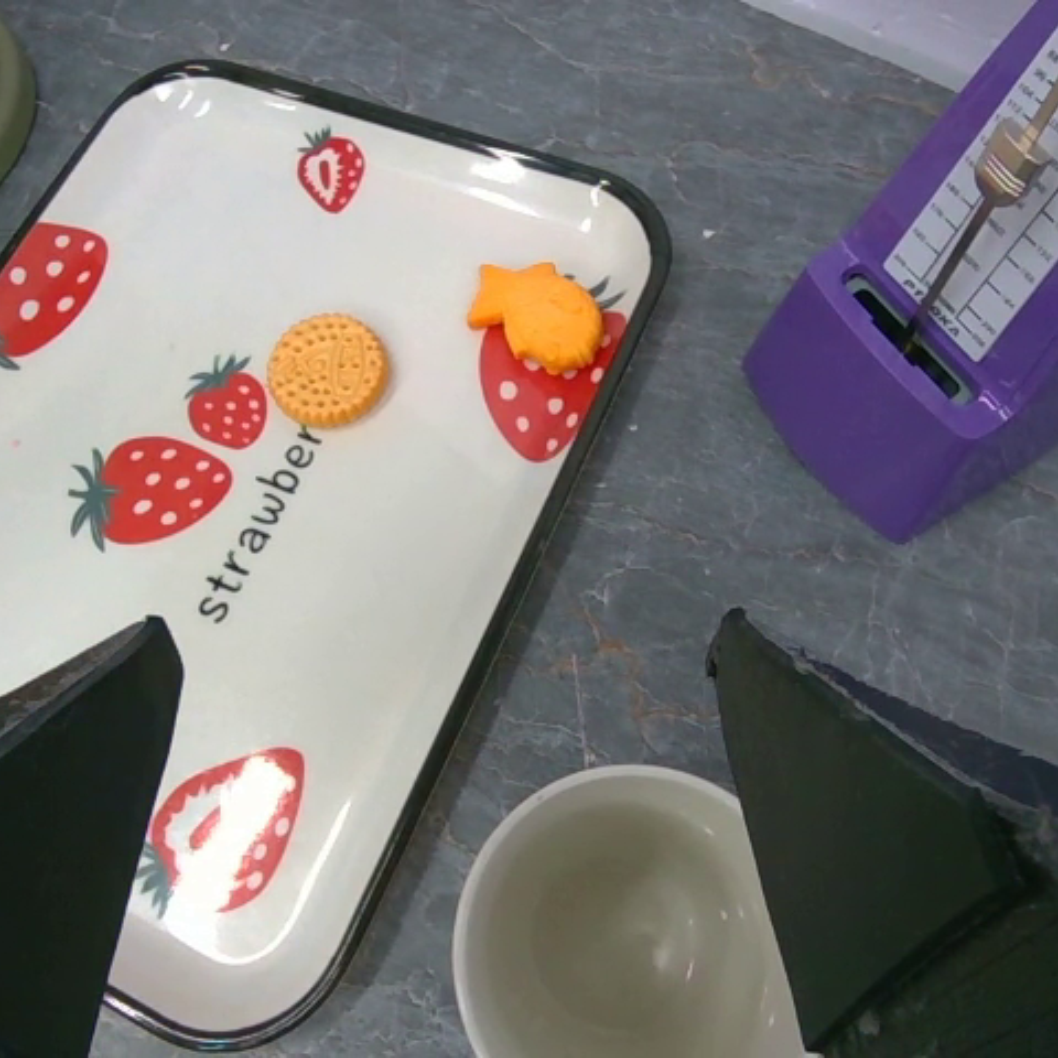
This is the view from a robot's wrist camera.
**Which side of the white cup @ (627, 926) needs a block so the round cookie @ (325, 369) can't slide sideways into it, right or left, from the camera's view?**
left

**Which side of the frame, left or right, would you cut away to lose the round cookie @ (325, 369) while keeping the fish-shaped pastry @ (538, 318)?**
left

